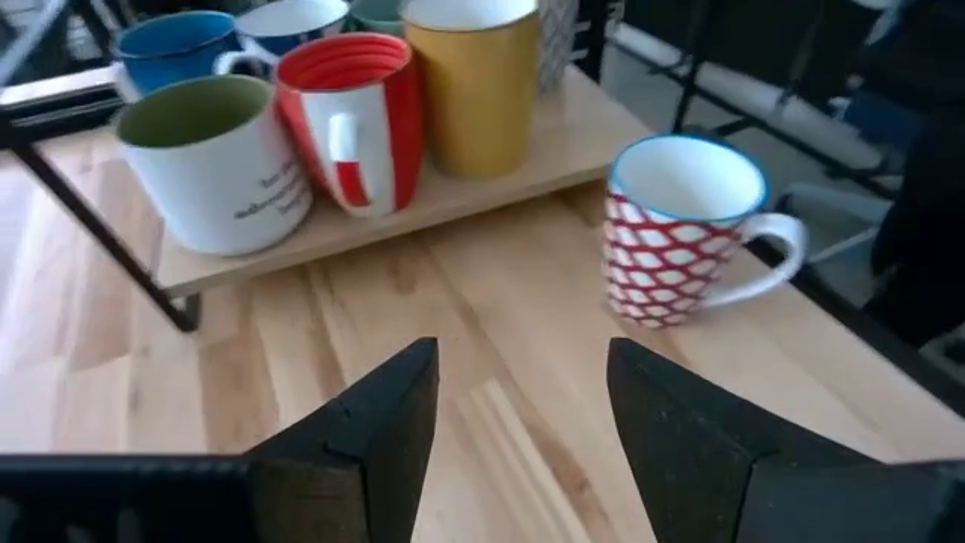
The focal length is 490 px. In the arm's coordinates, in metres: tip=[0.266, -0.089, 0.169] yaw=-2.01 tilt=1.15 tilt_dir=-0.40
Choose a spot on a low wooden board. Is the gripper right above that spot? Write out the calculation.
Low wooden board: at (584, 127)
Spot straight below the gripper: below the image
Error right in the image ≈ 0.067 m
Error up in the image ≈ 0.340 m
Image right, in the arm's axes = (cos(yaw), sin(yaw)) = (cos(-2.01), sin(-2.01)) = (-0.425, -0.905)
Image up, in the arm's axes = (-sin(yaw), cos(yaw)) = (0.905, -0.425)
Move = error right * image right + error up * image up = 0.067 * (-0.425, -0.905) + 0.340 * (0.905, -0.425) = (0.279, -0.205) m
Goal = tip + move = (0.266, -0.089) + (0.279, -0.205) = (0.545, -0.294) m
Distance to move = sqrt(0.279^2 + (-0.205)^2) = 0.346 m
Lined up (within 0.02 m)? 0.346 >= 0.02, so no
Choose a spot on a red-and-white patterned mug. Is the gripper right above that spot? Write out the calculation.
Red-and-white patterned mug: at (685, 187)
Spot straight below the gripper: below the image
Error right in the image ≈ 0.112 m
Error up in the image ≈ 0.204 m
Image right, in the arm's axes = (cos(yaw), sin(yaw)) = (cos(-2.01), sin(-2.01)) = (-0.425, -0.905)
Image up, in the arm's axes = (-sin(yaw), cos(yaw)) = (0.905, -0.425)
Move = error right * image right + error up * image up = 0.112 * (-0.425, -0.905) + 0.204 * (0.905, -0.425) = (0.137, -0.188) m
Goal = tip + move = (0.266, -0.089) + (0.137, -0.188) = (0.403, -0.277) m
Distance to move = sqrt(0.137^2 + (-0.188)^2) = 0.233 m
Lined up (within 0.02 m)? 0.233 >= 0.02, so no
